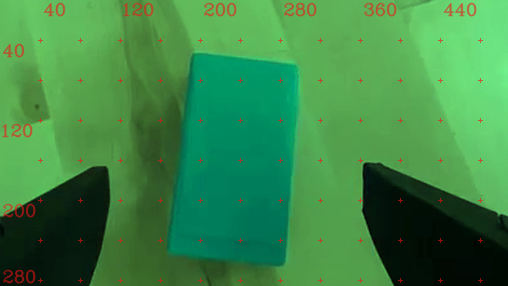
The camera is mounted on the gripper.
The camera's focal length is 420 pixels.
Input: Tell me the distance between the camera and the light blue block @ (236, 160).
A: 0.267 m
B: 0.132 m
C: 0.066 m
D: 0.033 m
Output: B
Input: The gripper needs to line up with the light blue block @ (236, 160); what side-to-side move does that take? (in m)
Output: Left by 0.001 m.
